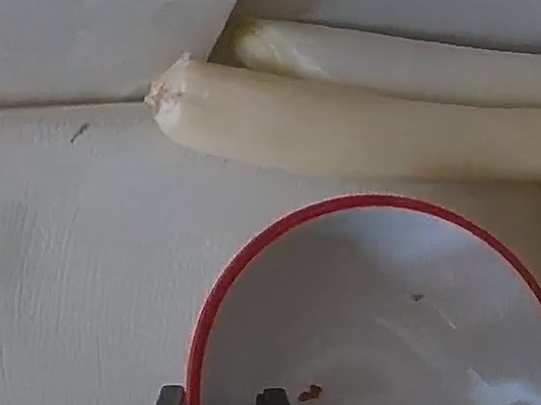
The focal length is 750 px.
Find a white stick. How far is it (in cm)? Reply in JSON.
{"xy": [267, 121], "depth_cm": 18.6}
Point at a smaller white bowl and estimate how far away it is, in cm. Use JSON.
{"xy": [395, 325], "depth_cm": 18.1}
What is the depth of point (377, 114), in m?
0.189
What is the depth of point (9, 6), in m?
0.161
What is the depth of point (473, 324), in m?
0.176
